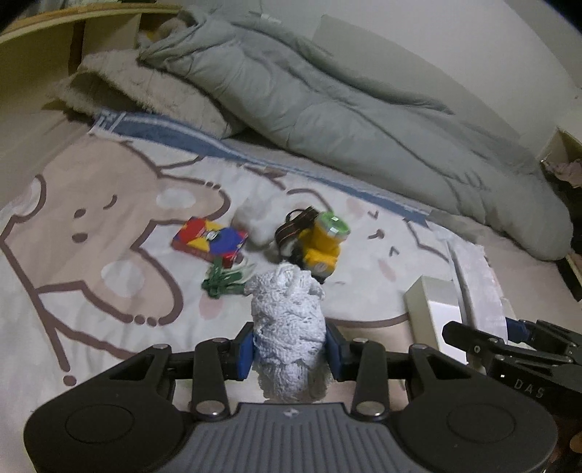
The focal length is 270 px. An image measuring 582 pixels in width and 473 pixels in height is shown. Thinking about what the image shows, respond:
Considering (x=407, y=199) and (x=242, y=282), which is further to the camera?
(x=407, y=199)

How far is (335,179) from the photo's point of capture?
0.612 metres

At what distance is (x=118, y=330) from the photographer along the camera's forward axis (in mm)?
242

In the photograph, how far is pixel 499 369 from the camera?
0.373 ft

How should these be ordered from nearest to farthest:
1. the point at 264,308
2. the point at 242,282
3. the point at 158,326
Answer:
the point at 264,308
the point at 158,326
the point at 242,282

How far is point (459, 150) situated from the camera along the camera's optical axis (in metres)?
0.705

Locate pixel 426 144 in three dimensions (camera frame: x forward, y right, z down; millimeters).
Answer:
(665, 395, -353)

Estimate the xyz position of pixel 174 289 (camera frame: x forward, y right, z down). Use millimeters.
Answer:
(305, -140, 28)

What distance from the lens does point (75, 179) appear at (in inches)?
12.79

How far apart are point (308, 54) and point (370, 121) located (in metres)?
0.321

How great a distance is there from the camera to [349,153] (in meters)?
0.621

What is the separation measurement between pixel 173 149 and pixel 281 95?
0.287 m

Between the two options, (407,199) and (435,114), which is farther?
(435,114)

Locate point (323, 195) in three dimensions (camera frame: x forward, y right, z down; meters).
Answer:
(0.485, 0.060, -0.129)

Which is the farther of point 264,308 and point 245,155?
point 245,155

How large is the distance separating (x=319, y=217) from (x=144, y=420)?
0.333m

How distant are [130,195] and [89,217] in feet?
0.261

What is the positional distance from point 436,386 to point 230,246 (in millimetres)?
322

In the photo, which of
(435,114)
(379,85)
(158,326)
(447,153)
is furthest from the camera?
(435,114)

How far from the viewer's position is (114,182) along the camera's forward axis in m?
0.363

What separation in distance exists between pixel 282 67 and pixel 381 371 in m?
0.765

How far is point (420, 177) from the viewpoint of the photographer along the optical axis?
66.4 cm

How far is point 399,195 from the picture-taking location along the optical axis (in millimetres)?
683
